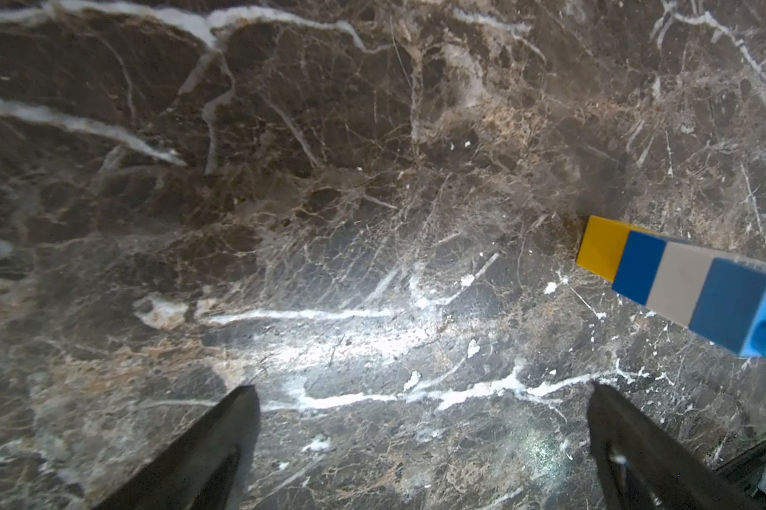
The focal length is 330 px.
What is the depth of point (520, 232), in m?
0.195
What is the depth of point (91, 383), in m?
0.123
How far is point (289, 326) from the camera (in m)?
0.149
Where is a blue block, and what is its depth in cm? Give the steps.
Pixel: (645, 247)
Edges: (628, 297), (648, 234)
Size in pixels = √((648 - 628)² + (297 - 234)²) = 66 px
Physical size ≈ 3.2 cm
Depth = focal length × physical size / size in pixels = 330 × 3.2 / 66 = 16.0 cm
